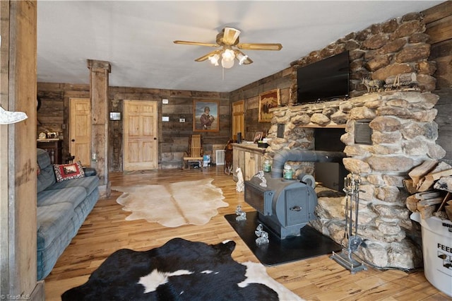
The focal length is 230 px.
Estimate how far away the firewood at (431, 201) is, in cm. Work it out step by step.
Edges: (417, 204), (442, 200)
Real size ≈ 20.7 cm
Apparent size = √((442 − 417)² + (204 − 200)²) = 25 px
Depth = focal length × real size ÷ apparent size = 230 × 20.7 ÷ 25 = 190.4 cm
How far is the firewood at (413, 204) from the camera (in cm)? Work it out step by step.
Edges: (412, 195), (412, 211)
Real size ≈ 14.4 cm
Apparent size = 211 − 195 = 16 px
Depth = focal length × real size ÷ apparent size = 230 × 14.4 ÷ 16 = 207.0 cm
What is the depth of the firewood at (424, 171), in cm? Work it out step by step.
Edges: (413, 183), (437, 160)
Real size ≈ 28.7 cm
Apparent size = √((437 − 413)² + (183 − 160)²) = 33 px
Depth = focal length × real size ÷ apparent size = 230 × 28.7 ÷ 33 = 200.0 cm
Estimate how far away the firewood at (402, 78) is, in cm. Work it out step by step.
Edges: (385, 82), (416, 77)
Real size ≈ 31.8 cm
Apparent size = √((416 − 385)² + (82 − 77)²) = 31 px
Depth = focal length × real size ÷ apparent size = 230 × 31.8 ÷ 31 = 235.9 cm
